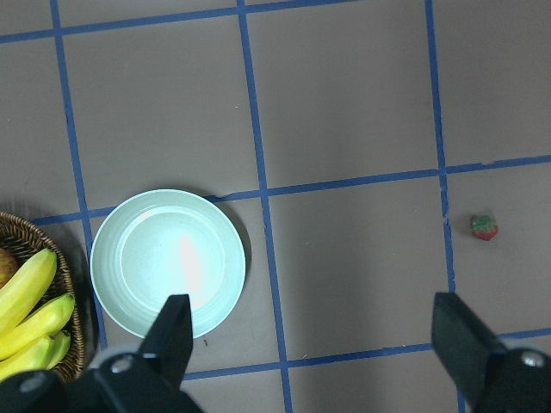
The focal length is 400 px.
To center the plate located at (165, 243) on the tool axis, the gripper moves 17.2cm left and 8.6cm down.
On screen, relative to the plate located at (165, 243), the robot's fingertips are lower.
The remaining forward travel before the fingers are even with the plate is 35.1cm.
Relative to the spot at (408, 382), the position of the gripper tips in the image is higher.
